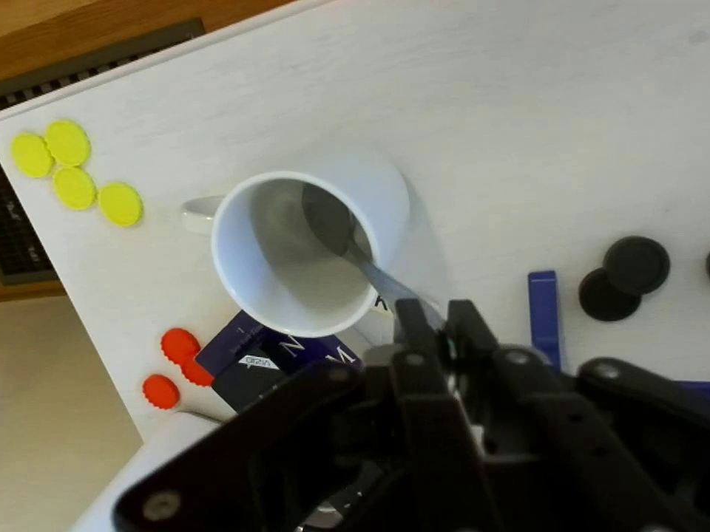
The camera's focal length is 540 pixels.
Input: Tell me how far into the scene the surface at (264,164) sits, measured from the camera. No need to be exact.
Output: About 0.34 m.
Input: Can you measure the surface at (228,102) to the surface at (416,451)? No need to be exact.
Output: About 0.29 m.
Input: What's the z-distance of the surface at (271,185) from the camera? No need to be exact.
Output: About 0.26 m.
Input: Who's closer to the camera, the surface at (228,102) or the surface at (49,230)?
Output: The surface at (228,102).
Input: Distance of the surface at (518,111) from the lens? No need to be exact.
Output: About 0.29 m.
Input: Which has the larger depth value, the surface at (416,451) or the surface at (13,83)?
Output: The surface at (13,83).
